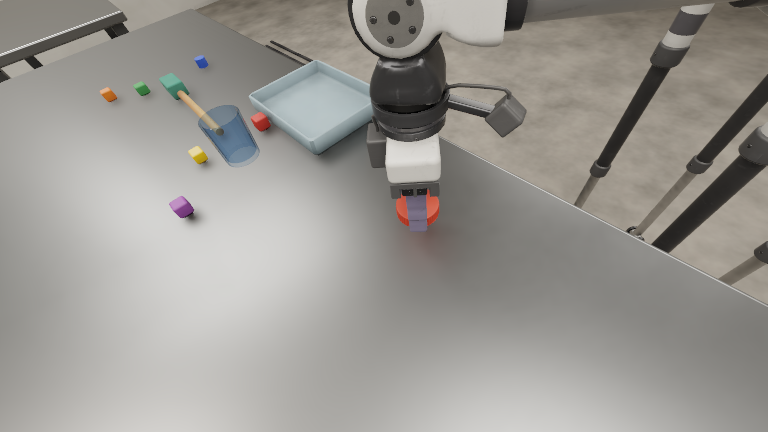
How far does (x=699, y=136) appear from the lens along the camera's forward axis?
5.232ft

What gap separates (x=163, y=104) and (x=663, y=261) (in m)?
0.98

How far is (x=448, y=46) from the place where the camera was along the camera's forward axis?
8.300 ft

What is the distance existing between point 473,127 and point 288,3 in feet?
10.40

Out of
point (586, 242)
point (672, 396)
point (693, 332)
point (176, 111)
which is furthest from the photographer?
point (176, 111)

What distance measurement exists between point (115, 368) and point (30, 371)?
113mm

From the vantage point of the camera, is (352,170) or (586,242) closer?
(586,242)

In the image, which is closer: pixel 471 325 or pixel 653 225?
pixel 471 325

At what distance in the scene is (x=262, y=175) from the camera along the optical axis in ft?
1.76

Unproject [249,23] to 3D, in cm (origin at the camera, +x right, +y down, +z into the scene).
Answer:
(-149.0, -213.3, 345.4)

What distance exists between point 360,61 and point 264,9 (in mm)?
2011

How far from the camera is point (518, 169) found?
5.310ft

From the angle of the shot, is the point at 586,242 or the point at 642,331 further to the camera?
the point at 586,242

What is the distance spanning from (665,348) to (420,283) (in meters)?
0.24

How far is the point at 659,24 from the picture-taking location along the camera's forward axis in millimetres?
2312

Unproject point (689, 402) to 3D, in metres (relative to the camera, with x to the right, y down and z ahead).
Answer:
(0.270, 0.165, 0.275)

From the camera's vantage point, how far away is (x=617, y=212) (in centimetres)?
138.6

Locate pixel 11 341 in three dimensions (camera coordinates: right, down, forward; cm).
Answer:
(-48.0, 16.2, 40.2)

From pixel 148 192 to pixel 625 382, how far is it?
71.7 cm

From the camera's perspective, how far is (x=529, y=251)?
0.38 metres

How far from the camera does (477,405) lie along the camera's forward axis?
294 mm

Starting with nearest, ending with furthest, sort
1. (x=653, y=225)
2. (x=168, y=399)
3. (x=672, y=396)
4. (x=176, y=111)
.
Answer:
(x=672, y=396) → (x=168, y=399) → (x=176, y=111) → (x=653, y=225)

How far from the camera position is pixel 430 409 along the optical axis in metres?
0.30
